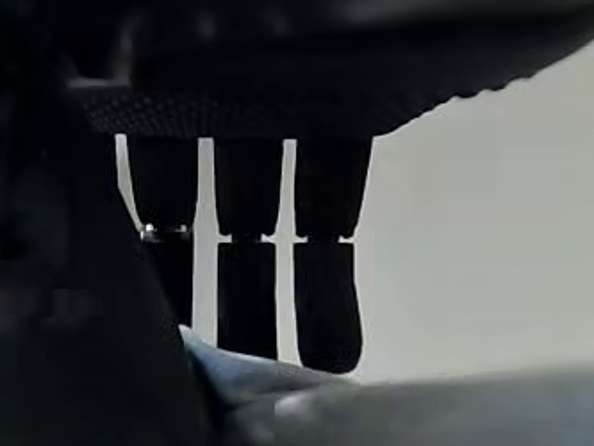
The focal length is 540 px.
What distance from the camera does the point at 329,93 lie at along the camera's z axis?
0.284ft

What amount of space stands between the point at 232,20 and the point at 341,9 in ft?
0.041

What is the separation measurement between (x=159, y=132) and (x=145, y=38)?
49 mm

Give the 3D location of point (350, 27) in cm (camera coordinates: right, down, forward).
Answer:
(0.6, -2.3, 7.0)

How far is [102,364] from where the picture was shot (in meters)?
0.067

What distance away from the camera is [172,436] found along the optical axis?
7.6 cm

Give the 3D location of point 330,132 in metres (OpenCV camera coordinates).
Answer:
(0.006, -0.018, 0.118)

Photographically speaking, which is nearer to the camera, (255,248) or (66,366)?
(66,366)

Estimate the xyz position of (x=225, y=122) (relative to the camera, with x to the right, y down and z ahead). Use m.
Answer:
(-0.014, -0.020, 0.109)

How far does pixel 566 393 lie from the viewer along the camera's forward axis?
84 millimetres

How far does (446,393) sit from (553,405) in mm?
15

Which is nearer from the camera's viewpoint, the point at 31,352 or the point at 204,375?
the point at 31,352

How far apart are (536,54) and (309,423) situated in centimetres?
6.2

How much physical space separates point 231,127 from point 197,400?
0.056 meters

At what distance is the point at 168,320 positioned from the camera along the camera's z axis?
0.252 feet

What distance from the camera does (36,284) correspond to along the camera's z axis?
6.0cm

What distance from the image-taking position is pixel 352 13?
0.222 feet

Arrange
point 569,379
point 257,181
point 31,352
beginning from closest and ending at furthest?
point 31,352
point 569,379
point 257,181

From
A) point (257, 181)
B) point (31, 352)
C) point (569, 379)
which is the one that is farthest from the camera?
point (257, 181)

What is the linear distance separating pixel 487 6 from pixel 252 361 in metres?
0.064

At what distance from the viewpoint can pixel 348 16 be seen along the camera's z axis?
2.68 inches

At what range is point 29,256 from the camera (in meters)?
0.059

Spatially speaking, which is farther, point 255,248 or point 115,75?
point 255,248
